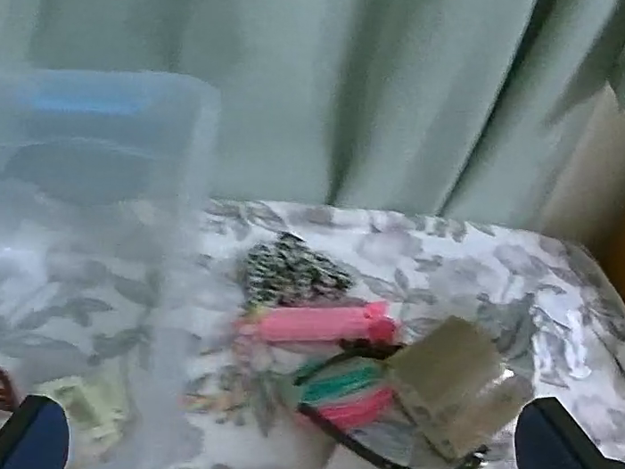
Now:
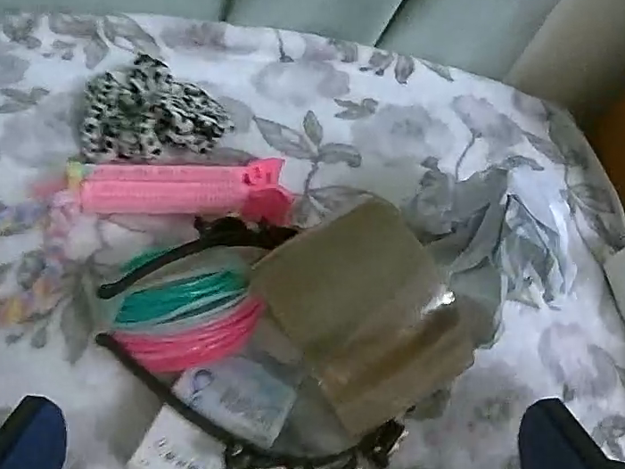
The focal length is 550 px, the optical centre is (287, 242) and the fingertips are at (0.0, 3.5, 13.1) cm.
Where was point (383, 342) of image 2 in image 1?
[468, 397]
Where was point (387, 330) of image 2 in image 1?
[469, 390]
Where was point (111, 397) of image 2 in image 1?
[292, 454]
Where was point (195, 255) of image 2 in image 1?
[344, 361]
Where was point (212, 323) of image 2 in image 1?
[365, 397]
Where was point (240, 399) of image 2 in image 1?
[382, 444]
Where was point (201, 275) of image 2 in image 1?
[352, 370]
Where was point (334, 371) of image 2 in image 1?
[442, 415]
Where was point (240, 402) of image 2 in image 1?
[382, 446]
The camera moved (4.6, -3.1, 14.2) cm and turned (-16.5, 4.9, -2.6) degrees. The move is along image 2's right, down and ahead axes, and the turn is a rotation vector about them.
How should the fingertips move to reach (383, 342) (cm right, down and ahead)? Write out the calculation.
Match in image 1: (468, 397)
Lens distortion: too large to triangulate
Depth by eye ~ 18.7 cm
Right of the camera ~ 3.4 cm
Down from the camera ~ 3.5 cm
From the fingertips = (right, down, depth) - fingertips = (3.4, 3.5, 18.7) - (0.0, 3.5, 13.1) = (3.4, 0.0, 5.6) cm
Is that point where the fingertips would close? no
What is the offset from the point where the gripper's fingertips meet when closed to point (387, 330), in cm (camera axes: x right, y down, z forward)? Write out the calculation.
Match in image 1: (469, 390)
Lens distortion: too large to triangulate
Depth by eye ~ 18.8 cm
Right of the camera = (x - centre x) * depth / focal length = (387 - 287) * 18.8 / 550 = 3.4 cm
Down from the camera = (y - centre y) * depth / focal length = (330 - 242) * 18.8 / 550 = 3.0 cm
From the fingertips = (right, down, depth) - fingertips = (3.4, 3.0, 18.8) - (0.0, 3.5, 13.1) = (3.4, -0.5, 5.7) cm
Is that point where the fingertips would close? no
